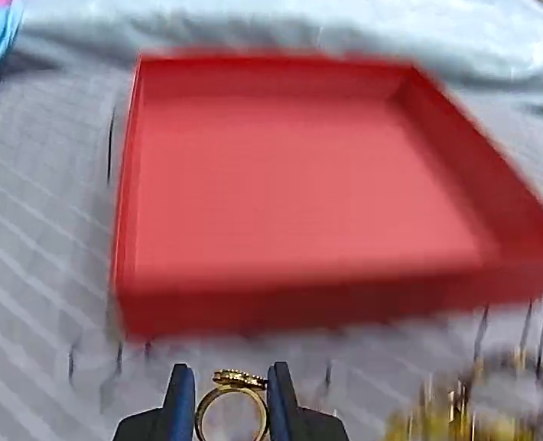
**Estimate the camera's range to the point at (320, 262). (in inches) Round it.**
10

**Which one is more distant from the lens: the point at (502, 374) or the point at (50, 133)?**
point at (50, 133)

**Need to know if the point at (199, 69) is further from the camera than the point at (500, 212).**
yes

